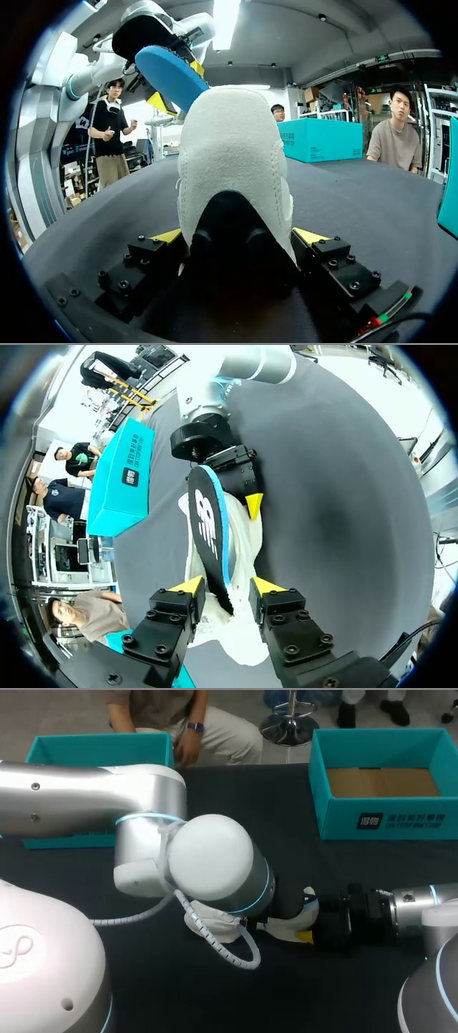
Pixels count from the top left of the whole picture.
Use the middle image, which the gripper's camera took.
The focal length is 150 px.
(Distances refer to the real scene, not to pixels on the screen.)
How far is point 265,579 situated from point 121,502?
37.6 centimetres

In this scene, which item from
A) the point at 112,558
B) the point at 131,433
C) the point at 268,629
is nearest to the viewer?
the point at 268,629

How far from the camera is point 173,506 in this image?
342 millimetres

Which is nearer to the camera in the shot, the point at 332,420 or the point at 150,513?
the point at 332,420

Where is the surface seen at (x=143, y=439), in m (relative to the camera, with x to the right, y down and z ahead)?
(-0.299, -0.285, 0.419)

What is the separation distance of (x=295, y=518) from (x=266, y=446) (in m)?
0.15

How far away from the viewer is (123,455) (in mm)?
339

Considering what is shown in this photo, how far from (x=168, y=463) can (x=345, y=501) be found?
425 mm

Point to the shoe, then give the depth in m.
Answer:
(247,542), 0.185 m

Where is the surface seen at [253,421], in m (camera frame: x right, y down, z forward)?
(0.056, -0.214, 0.276)

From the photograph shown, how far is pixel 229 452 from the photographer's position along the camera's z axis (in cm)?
21.2

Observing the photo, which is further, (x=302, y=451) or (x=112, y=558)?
(x=112, y=558)

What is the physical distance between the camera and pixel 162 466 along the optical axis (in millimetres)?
396

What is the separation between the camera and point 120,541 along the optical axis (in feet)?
1.55

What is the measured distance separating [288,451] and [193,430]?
0.17 m

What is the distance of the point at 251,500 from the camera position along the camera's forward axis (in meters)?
0.21

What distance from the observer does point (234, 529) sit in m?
0.18

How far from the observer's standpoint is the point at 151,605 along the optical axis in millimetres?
73
